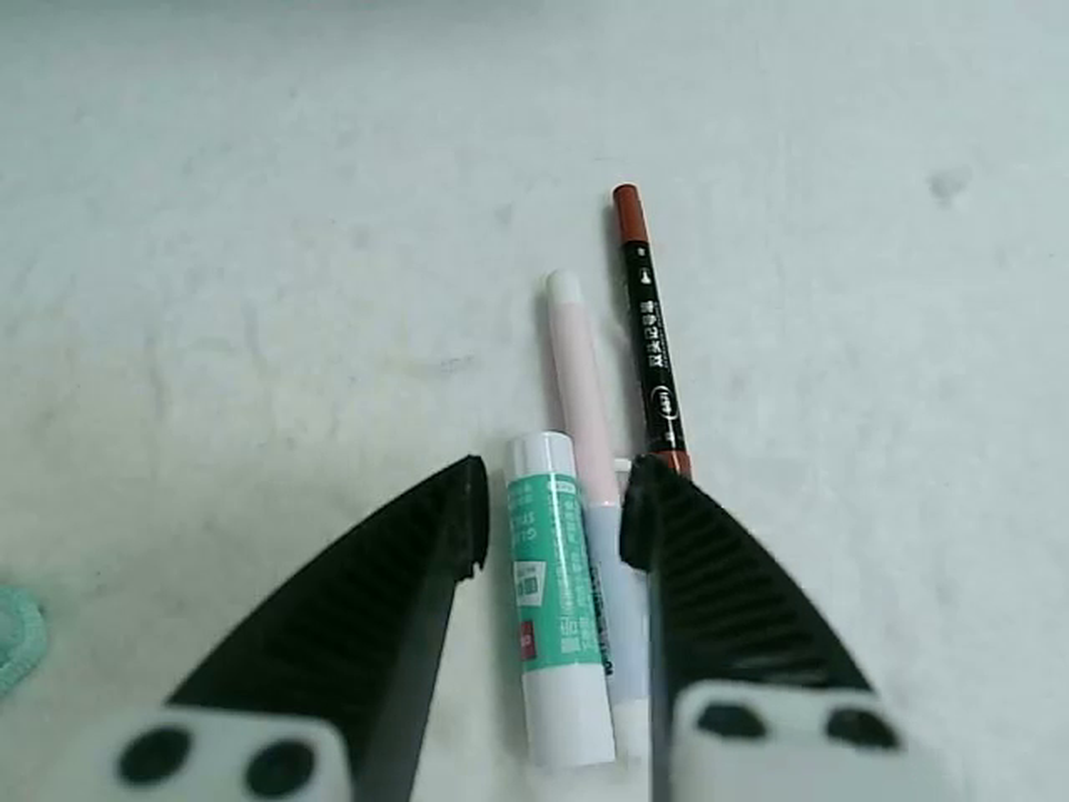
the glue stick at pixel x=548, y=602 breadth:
2.2 cm
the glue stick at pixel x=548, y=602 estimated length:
9.6 cm
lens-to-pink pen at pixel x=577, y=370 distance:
26.5 cm
